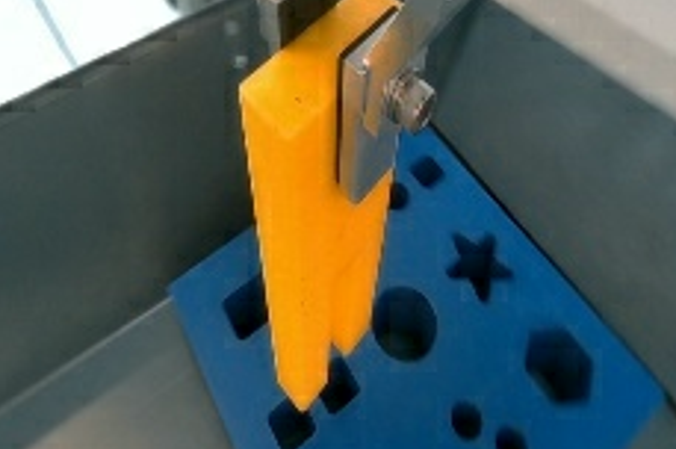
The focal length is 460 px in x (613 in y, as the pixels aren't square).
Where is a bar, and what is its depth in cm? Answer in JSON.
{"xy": [311, 193], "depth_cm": 14.7}
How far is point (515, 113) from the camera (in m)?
0.398
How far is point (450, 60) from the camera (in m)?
0.438
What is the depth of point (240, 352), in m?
0.298
